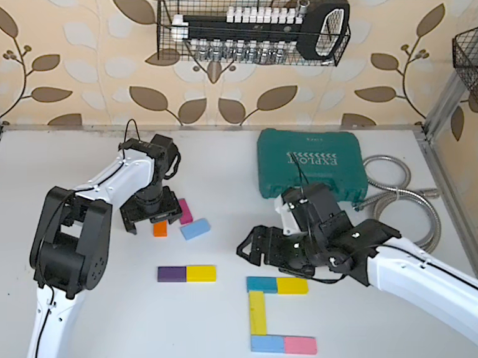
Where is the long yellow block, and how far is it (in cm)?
(258, 299), 91.9 cm
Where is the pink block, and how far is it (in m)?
(294, 345), 0.852 m
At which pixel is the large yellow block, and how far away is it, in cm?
(203, 273), 95.0 cm
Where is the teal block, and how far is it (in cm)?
(253, 284), 94.2 cm
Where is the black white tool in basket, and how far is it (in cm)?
(319, 28), 85.4 cm
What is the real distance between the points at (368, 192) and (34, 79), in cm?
85.6
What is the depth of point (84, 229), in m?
0.612
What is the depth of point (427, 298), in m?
0.524
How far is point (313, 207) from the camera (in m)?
0.655
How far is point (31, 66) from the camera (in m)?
1.130
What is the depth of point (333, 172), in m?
1.078
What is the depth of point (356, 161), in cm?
109.6
